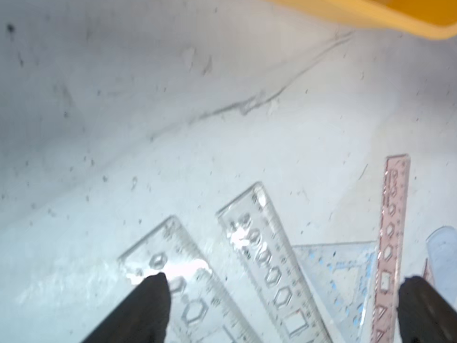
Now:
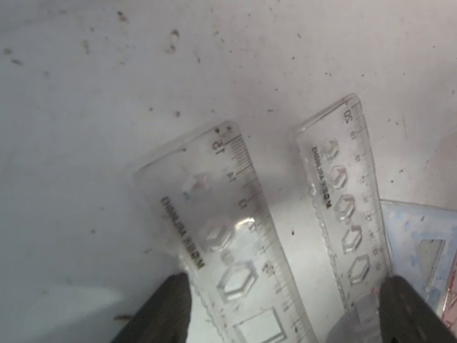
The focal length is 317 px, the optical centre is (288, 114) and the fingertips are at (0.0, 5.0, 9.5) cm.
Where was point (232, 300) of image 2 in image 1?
[192, 325]
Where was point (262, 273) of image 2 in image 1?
[211, 305]
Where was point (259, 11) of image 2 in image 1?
[184, 154]
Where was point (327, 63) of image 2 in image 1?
[235, 169]
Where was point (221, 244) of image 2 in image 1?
[180, 291]
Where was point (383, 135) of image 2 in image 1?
[287, 203]
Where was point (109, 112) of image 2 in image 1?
[101, 229]
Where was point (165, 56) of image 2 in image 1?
[130, 192]
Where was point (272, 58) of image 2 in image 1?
[197, 176]
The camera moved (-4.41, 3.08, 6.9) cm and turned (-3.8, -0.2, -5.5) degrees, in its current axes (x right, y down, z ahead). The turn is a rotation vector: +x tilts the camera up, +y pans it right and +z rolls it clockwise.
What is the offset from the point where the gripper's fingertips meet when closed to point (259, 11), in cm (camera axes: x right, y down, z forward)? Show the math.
Match in image 1: (184, 154)
Lens distortion: small, but non-square pixels can throw off triangulation
Depth ≈ 9.2 cm
Right of the camera ≈ -0.8 cm
Down from the camera ≈ -2.8 cm
From the fingertips = (right, down, depth) − fingertips = (-0.8, -2.8, 9.2) − (0.0, 5.0, 9.5) = (-0.8, -7.8, -0.3) cm
Between the fingers? no
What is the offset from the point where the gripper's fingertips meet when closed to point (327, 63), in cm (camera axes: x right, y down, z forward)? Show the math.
Match in image 1: (235, 169)
Lens distortion: small
With the camera's turn undone = (235, 169) rotated by (3.8, 0.2, 5.5) degrees = (233, 142)
Parallax in x = 233 − 327 = -94 px
Pixels from centre = 233 − 288 = -55 px
Depth = (focal length × move right − pixels from centre × move ahead) ÷ parallax = (317 × (-4.41) − (-55) × 6.9) ÷ (-94) = (-1397.97 − (-379.5)) ÷ (-94) = -1018.47 ÷ (-94) = 10.8 cm
Right of the camera = (x − centre x) × depth ÷ focal length = (327 − 288) × 10.8 ÷ 317 = 1.3 cm
Down from the camera = (y − centre y) × depth ÷ focal length = (63 − 114) × 10.8 ÷ 317 = -1.7 cm
From the fingertips = (right, down, depth) − fingertips = (1.3, -1.7, 10.8) − (0.0, 5.0, 9.5) = (1.3, -6.7, 1.3) cm
Between the fingers? no
